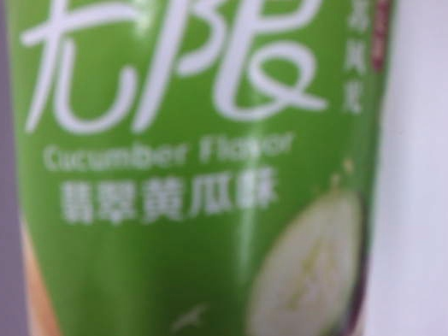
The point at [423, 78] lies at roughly 27.6 cm from the camera.
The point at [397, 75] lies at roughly 28.2 cm from the camera.
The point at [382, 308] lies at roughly 28.8 cm from the camera.
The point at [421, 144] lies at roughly 27.7 cm from the camera.
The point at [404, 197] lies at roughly 28.2 cm from the camera.
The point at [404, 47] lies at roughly 28.1 cm from the camera.
